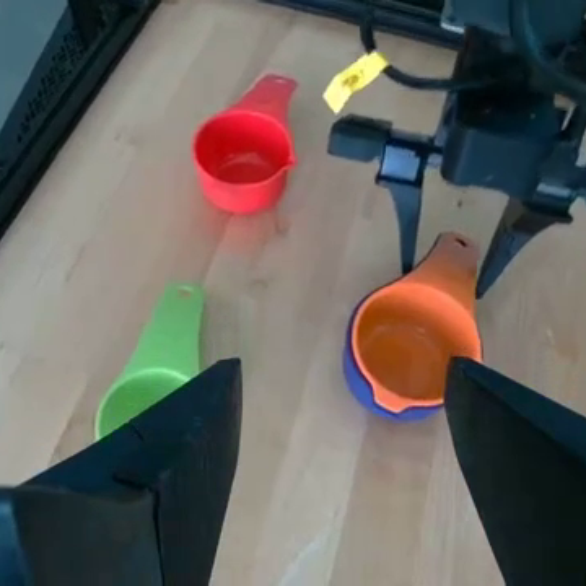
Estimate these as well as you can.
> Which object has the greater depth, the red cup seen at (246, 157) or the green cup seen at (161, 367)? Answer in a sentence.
Depth comparison of the red cup seen at (246, 157) and the green cup seen at (161, 367): the farther is the red cup.
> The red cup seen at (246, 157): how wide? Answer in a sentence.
To fit around the red cup seen at (246, 157), the fingers should spread 0.075 metres.
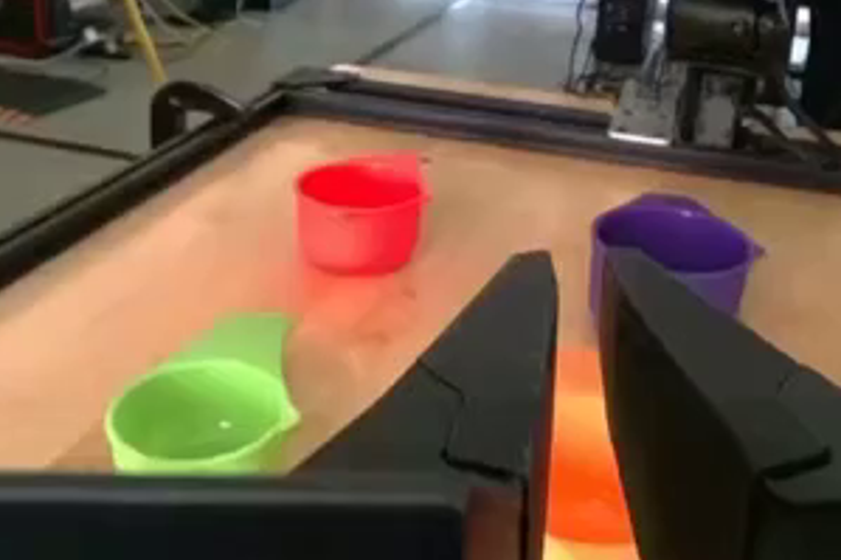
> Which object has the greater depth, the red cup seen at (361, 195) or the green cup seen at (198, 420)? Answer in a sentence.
Depth comparison of the red cup seen at (361, 195) and the green cup seen at (198, 420): the farther is the red cup.
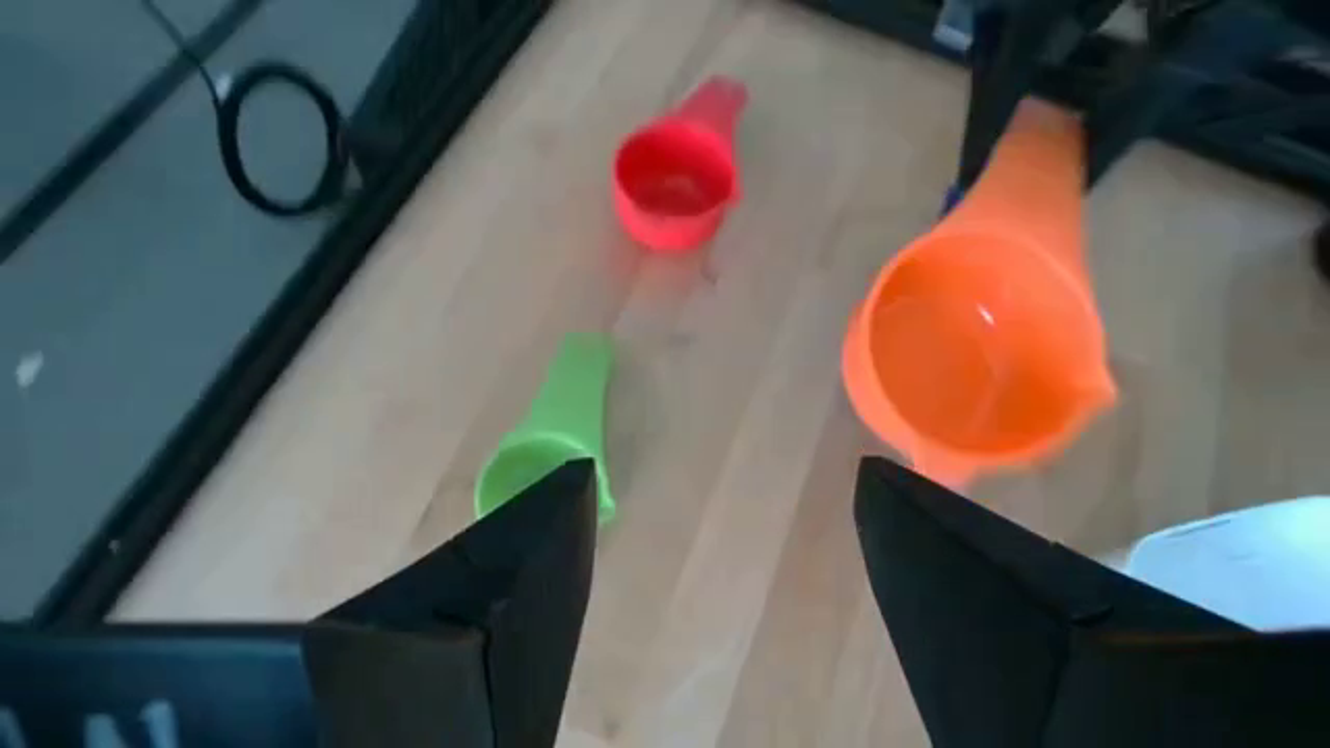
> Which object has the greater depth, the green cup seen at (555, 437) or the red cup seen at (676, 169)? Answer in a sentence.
Depth comparison of the green cup seen at (555, 437) and the red cup seen at (676, 169): the farther is the red cup.
